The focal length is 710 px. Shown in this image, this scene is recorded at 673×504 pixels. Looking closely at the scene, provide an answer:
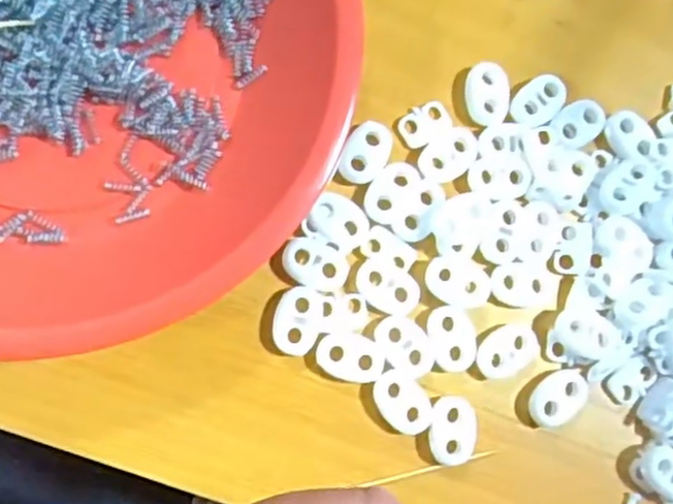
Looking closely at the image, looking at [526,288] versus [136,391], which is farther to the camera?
[526,288]

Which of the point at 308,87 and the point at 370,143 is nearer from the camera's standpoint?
the point at 308,87

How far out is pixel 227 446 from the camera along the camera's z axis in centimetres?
23.0

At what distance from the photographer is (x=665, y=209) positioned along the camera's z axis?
0.828 ft

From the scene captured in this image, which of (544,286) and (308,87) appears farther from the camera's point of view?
(544,286)

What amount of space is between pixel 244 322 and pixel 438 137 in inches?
3.67

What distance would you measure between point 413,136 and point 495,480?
0.122 metres

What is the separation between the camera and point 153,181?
232mm

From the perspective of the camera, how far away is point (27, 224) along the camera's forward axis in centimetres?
22.4

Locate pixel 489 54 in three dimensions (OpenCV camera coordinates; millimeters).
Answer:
(56, -73, 261)

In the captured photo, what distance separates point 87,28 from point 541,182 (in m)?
0.161

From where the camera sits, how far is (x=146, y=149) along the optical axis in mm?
232

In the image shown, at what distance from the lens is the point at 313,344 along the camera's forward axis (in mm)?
233

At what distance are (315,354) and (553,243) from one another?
93 mm

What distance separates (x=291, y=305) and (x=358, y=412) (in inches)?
1.67

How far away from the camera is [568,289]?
9.85 inches

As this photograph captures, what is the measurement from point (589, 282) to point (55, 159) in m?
0.185

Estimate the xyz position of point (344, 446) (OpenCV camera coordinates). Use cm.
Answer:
(0.3, 6.5, 23.5)

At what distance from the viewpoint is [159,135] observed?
9.06 inches

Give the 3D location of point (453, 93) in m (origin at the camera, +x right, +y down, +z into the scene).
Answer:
(0.042, -0.057, 0.254)

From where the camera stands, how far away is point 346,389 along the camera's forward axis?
236 millimetres
